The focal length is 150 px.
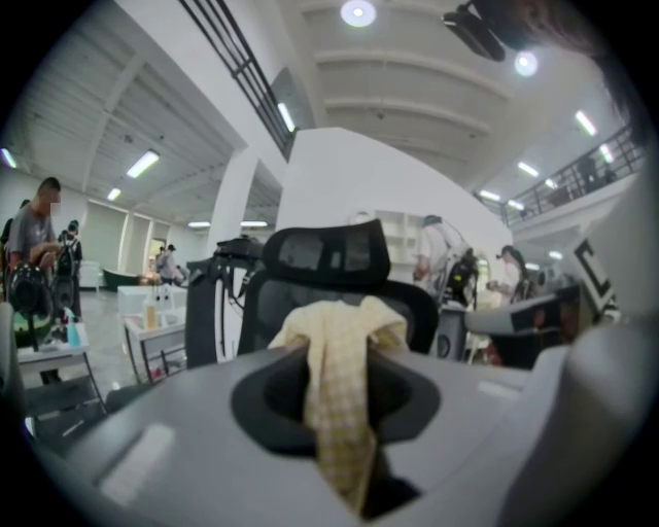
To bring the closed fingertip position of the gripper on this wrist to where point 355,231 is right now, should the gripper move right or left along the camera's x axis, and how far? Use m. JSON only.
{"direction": "right", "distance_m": 0.048}

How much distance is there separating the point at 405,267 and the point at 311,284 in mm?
1807

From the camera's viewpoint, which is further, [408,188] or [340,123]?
[340,123]

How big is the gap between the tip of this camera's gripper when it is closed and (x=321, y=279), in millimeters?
274

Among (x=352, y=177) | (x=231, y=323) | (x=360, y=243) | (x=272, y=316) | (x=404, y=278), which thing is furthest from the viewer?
(x=352, y=177)

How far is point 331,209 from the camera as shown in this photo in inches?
85.03

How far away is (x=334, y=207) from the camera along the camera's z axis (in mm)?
2156

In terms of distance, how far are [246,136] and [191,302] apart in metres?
1.75

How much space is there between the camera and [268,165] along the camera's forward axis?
184.4cm

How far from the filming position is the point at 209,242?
1.31 meters

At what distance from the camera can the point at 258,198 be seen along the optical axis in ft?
10.33

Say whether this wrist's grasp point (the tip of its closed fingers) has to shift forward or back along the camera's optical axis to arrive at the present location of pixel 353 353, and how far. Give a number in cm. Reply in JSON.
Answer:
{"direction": "back", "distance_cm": 2.6}

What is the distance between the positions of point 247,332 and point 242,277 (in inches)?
18.64

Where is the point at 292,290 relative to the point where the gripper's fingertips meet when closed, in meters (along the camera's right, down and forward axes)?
(-0.116, 0.025, 0.317)

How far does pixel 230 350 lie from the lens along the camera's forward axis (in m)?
0.74

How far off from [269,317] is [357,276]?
0.968 ft

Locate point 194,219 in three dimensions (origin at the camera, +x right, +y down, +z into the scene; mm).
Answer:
(-4434, -1404, 3953)

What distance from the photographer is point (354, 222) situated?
1909mm

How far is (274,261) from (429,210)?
2.35 metres

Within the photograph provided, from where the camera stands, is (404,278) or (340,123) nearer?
(404,278)

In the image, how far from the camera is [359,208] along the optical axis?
76.03 inches

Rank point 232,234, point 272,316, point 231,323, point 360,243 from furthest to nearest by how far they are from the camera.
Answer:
point 232,234
point 231,323
point 272,316
point 360,243

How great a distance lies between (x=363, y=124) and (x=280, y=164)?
13.117 ft

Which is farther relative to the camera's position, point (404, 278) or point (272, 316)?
point (404, 278)

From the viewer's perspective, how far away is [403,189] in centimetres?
206.4

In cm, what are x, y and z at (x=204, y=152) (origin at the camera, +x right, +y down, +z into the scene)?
(-190.7, -166.3, 164.0)

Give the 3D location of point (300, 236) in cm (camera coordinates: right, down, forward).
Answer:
(-8.9, -7.7, 43.6)
